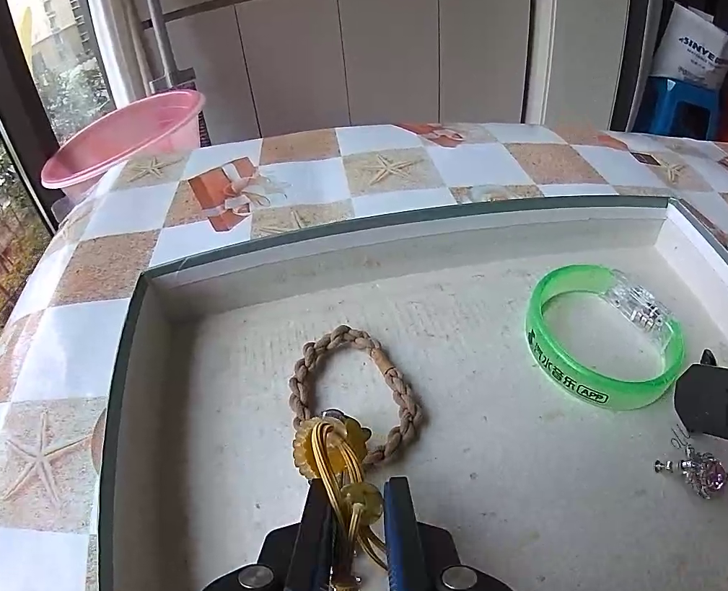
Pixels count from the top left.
what depth is the white tray at pixel (285,258) at
Use cm. Return JSON.
Answer:
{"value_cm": 19.7}
what depth is pixel (269,345) at
Use cm. Return JSON.
Answer:
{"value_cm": 19.0}
what depth is pixel (723,564) at
Use cm. Return JSON.
Answer:
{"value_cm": 10.1}
what depth is pixel (42,448) at
Use cm. Return JSON.
Answer:
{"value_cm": 15.2}
what depth is pixel (672,300) at
Use cm. Return JSON.
Answer:
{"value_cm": 20.0}
what depth is pixel (436,55) at
Use cm. Return JSON.
Answer:
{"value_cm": 123.2}
